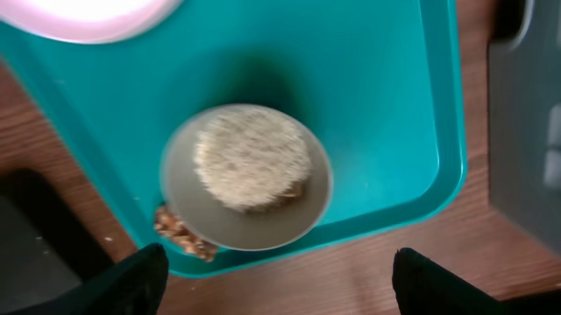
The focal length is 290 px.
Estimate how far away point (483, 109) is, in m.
0.23
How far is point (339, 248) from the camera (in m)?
0.29
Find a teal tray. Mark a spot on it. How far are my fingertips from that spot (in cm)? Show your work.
Where the fingertips would meet: at (278, 259), depth ~ 9.5 cm
Teal tray: at (377, 105), depth ~ 22.6 cm
Ahead = object depth - fingertip depth = 22.6 - 9.5 = 13.1 cm
Right of the fingertips ~ 7.7 cm
Down from the fingertips ~ -7.6 cm
Distance = sqrt(ahead**2 + right**2 + down**2) = sqrt(13.1**2 + 7.7**2 + (-7.6)**2) = 17.0 cm
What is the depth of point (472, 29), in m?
0.20
